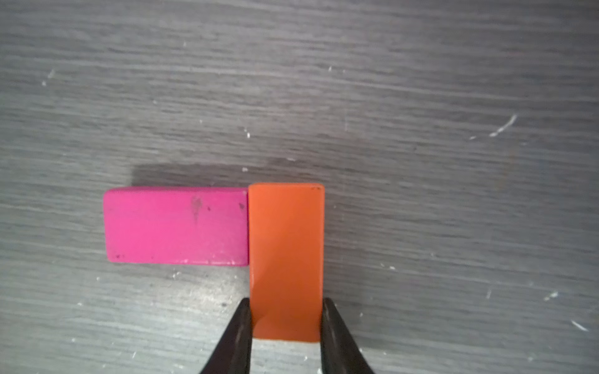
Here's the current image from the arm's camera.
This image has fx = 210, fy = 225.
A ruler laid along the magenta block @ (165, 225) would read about six centimetres.
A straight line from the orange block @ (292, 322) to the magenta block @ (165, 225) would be six centimetres long.
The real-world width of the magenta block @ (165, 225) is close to three centimetres.
